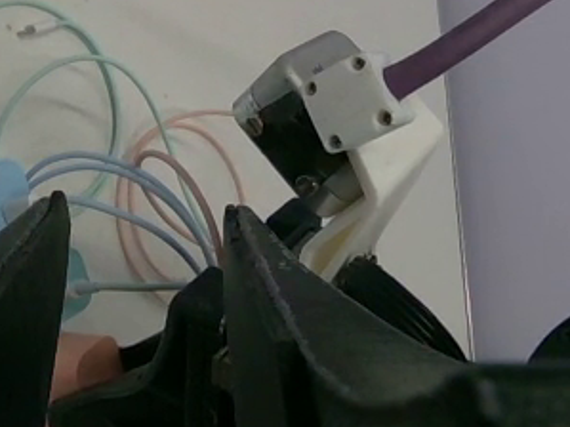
Operator: How far is point [487, 88] from me, looking through this camera? Tell me briefly.
Robot: 95.3 cm, roughly.
Operator: What distance separates point [488, 61] from point [361, 27]? Tell me briefly.
Robot: Best guess: 29.1 cm.
Operator: depth check: point [361, 27] beyond point [61, 212]?
Robot: yes
Operator: Distance from camera: which is greater, point [94, 267] or point [488, 61]? Tell me briefly.
Robot: Point [488, 61], I'd say.
Operator: Range to point [199, 426]? Tell me briefly.
Robot: Roughly 21.5 cm from the viewpoint.
Operator: Any idea how far point [275, 130] is from point [199, 426]? Tell me briefly.
Robot: approx 8.7 cm
